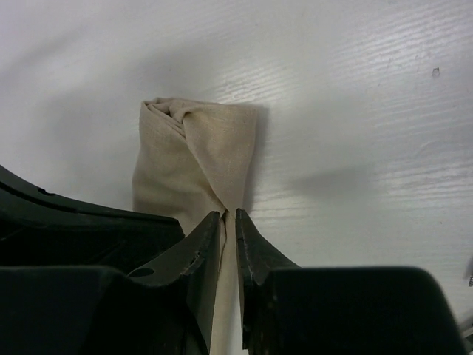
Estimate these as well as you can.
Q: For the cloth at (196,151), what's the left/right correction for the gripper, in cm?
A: 2.1 cm to the left
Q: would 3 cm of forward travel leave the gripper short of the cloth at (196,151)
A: Yes
